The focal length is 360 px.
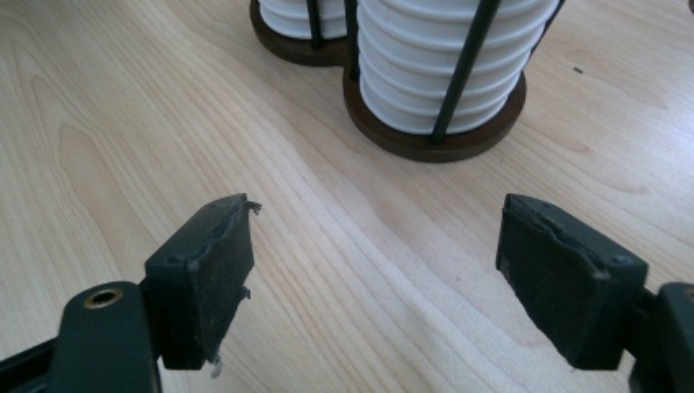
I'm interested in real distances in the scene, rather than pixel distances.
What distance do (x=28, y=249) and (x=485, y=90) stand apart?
0.249 metres

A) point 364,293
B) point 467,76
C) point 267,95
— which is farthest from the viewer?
point 267,95

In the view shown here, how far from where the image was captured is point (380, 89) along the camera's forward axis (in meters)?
0.180

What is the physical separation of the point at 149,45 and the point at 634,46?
1.087 feet

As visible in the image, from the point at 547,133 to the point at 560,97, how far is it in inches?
1.17

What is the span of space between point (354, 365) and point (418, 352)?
29mm

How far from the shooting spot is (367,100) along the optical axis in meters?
0.200

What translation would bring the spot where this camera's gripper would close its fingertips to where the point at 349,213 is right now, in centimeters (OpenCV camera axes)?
(-0.7, 0.3, 7.5)

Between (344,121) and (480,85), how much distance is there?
0.271 feet

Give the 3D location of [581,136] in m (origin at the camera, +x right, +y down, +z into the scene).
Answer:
(0.133, -0.034, 0.200)

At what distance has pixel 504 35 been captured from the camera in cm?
13.7

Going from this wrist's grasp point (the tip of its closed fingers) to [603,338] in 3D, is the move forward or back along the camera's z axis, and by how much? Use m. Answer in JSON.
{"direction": "back", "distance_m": 0.045}

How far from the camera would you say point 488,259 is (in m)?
0.172

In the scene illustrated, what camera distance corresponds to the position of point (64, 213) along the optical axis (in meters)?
0.199

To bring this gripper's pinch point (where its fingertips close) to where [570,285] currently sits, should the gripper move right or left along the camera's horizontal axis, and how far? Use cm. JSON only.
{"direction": "right", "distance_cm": 3.6}

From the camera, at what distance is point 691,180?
184 mm

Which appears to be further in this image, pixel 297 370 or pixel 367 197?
pixel 367 197

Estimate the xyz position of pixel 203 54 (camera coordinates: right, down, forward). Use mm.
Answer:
(-100, -99, 249)

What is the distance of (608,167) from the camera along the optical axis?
0.190 m

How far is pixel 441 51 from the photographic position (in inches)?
5.58

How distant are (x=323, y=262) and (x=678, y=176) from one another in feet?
0.627

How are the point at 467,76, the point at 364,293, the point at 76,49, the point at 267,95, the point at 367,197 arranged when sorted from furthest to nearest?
the point at 76,49
the point at 267,95
the point at 367,197
the point at 364,293
the point at 467,76

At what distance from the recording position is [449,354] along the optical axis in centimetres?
15.4

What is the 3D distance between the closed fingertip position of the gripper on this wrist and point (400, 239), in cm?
7.1

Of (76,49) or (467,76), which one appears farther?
(76,49)

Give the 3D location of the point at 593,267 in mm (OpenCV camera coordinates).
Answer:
(46, 13, 66)

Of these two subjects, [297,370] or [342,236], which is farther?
[342,236]
